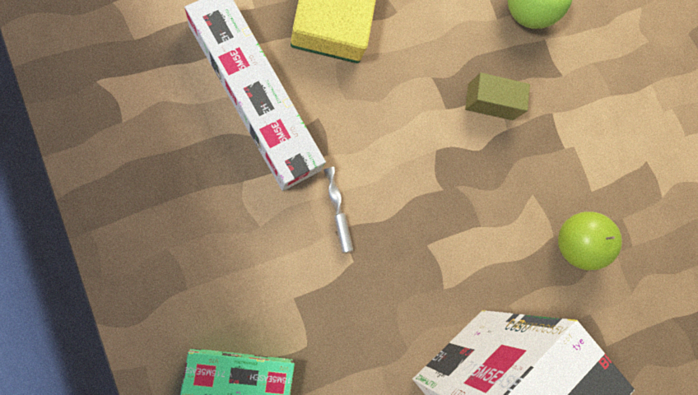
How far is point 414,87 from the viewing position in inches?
22.17

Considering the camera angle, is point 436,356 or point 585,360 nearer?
point 585,360

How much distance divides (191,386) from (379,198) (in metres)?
0.245

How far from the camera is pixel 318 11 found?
516mm

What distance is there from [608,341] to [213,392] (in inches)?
15.85

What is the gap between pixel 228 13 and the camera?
49.8cm

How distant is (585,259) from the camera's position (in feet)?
1.703

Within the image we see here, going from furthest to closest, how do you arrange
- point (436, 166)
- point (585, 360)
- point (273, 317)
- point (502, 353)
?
point (436, 166)
point (273, 317)
point (502, 353)
point (585, 360)

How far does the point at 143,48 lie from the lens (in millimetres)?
518

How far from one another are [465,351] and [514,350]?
0.072m

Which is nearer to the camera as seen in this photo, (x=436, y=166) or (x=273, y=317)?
(x=273, y=317)

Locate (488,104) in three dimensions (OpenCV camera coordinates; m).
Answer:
(0.144, -0.096, 0.546)

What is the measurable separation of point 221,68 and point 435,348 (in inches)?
13.32

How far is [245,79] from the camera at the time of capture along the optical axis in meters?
0.490

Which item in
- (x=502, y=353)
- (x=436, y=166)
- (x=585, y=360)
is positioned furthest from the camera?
(x=436, y=166)

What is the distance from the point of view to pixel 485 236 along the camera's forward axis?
0.550 meters

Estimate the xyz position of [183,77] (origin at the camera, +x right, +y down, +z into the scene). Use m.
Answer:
(-0.163, -0.118, 0.520)

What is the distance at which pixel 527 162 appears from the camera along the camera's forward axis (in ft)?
1.878

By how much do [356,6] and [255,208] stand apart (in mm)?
224

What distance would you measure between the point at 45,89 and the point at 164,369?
282 mm

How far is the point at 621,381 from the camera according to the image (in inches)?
14.85

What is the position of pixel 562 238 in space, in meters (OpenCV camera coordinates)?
(0.216, 0.041, 0.535)

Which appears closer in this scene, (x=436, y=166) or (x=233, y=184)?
(x=233, y=184)
